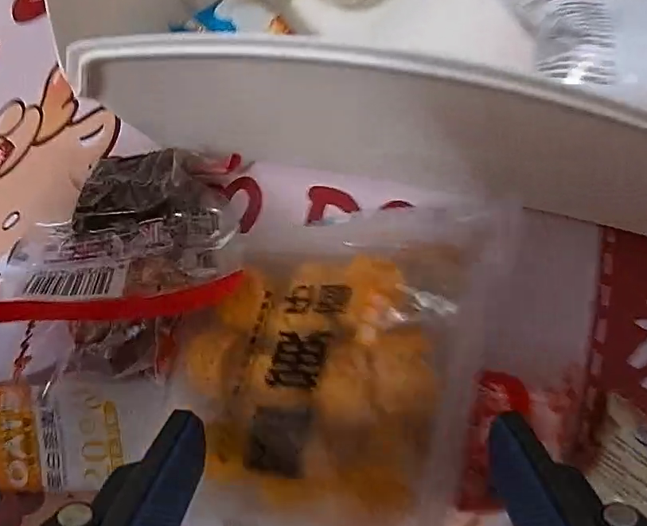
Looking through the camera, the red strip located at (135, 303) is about 14 centimetres away.
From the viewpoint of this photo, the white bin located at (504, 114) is 11 centimetres away.
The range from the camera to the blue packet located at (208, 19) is 18 centimetres.
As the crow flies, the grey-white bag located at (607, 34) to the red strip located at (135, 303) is 17 centimetres.
